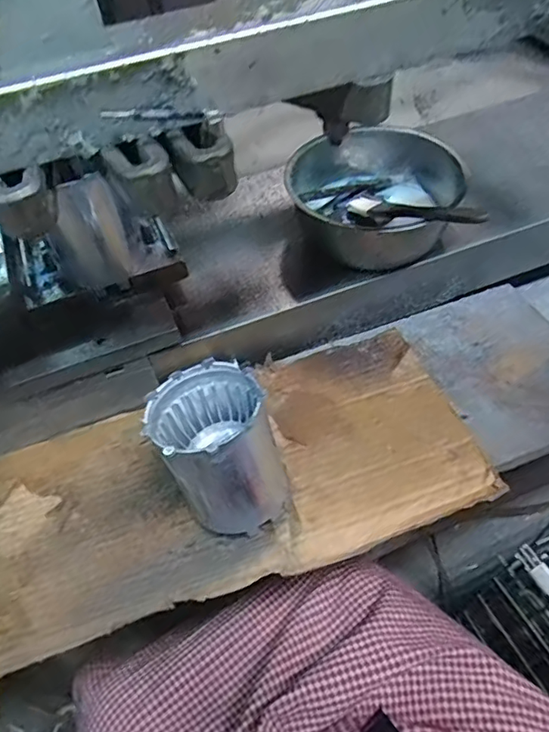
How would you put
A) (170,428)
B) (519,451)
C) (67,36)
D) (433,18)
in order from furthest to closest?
(519,451) → (170,428) → (433,18) → (67,36)

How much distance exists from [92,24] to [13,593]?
421 millimetres

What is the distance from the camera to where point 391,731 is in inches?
16.52

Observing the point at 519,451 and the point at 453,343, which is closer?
the point at 519,451

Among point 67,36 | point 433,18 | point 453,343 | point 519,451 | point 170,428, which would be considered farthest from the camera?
point 453,343

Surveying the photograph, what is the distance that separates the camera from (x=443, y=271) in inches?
24.02

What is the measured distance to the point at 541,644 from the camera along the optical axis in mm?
798

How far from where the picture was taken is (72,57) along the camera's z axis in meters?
0.269

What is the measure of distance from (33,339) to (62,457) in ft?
0.392

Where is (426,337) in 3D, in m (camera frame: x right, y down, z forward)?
(0.169, -0.032, 0.597)

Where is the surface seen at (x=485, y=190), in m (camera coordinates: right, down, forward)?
(0.255, -0.212, 0.644)

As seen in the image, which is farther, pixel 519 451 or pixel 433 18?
pixel 519 451

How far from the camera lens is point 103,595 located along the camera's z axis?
443mm

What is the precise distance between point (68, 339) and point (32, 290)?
54mm

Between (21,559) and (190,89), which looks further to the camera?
(21,559)

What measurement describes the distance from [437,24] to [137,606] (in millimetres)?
466

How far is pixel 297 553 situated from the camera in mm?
452

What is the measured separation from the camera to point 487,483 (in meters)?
0.473

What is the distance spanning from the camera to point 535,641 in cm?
81.1

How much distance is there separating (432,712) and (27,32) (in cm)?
57.9

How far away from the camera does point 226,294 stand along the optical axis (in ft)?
1.953

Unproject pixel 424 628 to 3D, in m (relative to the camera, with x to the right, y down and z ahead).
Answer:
(0.152, 0.265, 0.541)

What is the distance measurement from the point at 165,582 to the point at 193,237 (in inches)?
15.64
